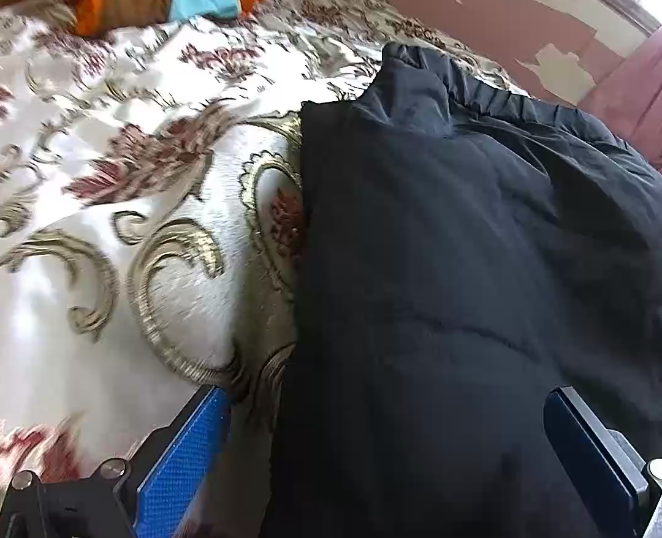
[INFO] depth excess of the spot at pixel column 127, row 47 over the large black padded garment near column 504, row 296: 31.3 centimeters.
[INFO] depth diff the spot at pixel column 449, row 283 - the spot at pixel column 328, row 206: -2.1 centimeters.
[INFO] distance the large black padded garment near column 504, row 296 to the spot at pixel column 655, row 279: 8.6 centimeters.
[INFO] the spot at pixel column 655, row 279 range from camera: 12.5 centimeters.
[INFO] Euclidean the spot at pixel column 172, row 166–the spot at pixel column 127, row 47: 38.6 centimeters.
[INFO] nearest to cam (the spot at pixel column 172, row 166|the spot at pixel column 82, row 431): The spot at pixel column 82, row 431.
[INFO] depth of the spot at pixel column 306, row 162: 18.8 centimeters.
